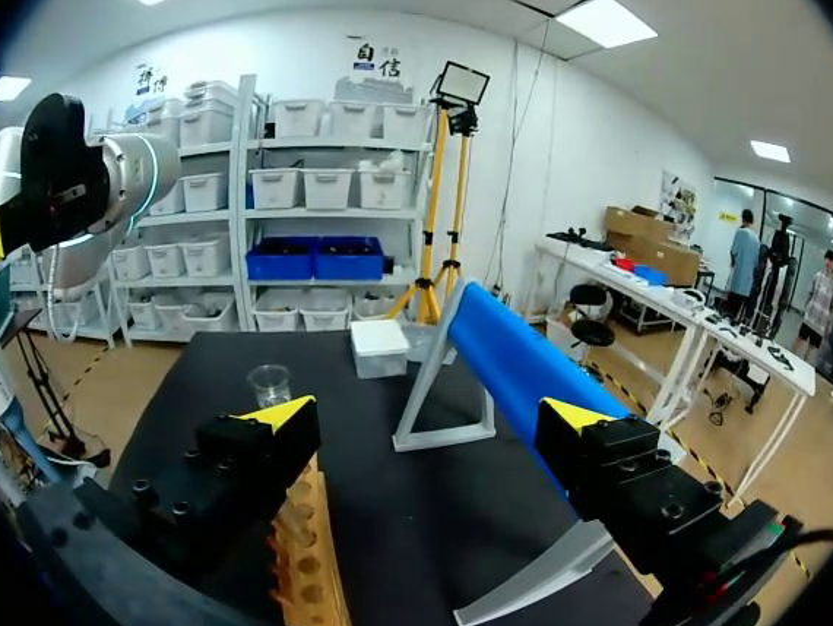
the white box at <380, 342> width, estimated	11 cm
